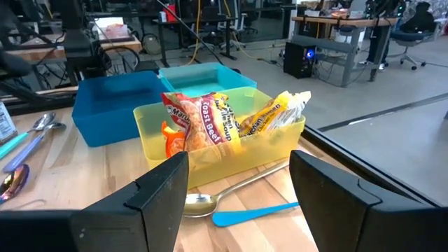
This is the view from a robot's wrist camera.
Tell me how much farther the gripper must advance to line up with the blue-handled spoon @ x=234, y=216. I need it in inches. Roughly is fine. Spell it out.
Five inches

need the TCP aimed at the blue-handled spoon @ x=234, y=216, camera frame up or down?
Down

